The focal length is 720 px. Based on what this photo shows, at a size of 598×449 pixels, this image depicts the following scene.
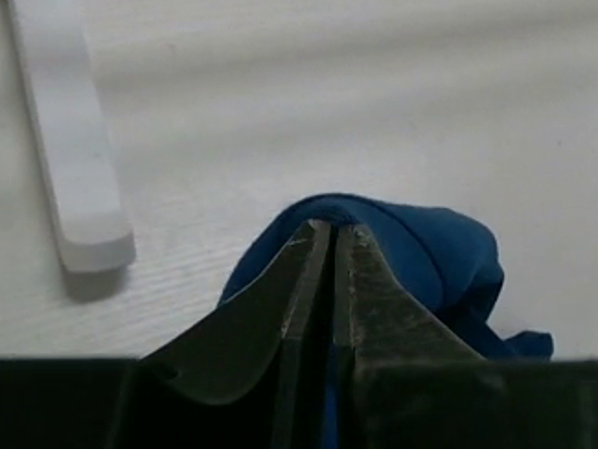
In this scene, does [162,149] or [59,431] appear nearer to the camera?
[59,431]

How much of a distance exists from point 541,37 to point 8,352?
1.237ft

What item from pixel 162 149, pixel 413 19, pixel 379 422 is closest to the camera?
pixel 379 422

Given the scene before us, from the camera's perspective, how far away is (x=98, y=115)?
1.142ft

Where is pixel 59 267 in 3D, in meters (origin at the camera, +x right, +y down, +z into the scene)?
(-0.107, 0.019, 0.338)

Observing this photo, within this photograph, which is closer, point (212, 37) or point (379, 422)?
point (379, 422)

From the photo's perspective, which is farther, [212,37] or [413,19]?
[413,19]

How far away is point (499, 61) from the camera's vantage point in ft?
1.50

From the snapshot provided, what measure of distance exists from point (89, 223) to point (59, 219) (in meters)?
0.01

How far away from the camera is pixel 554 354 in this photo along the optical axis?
390 mm

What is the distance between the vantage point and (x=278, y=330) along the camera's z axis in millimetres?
91

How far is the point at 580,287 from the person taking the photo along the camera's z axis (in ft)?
1.35

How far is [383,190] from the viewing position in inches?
15.70

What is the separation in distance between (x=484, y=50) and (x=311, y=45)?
4.75 inches

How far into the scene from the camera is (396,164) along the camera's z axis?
1.336 ft

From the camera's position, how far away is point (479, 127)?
434mm

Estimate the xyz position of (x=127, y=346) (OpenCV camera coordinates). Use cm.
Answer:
(-7.5, 5.4, 33.4)

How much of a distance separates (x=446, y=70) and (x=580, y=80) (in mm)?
105

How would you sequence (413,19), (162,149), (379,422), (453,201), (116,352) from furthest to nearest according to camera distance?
(413,19) > (453,201) > (162,149) > (116,352) > (379,422)

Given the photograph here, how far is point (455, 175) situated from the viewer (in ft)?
1.36

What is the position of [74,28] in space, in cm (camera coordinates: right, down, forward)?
(-11.1, -9.8, 36.0)

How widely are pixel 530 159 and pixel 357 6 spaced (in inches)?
5.69

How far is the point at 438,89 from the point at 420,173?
0.206ft
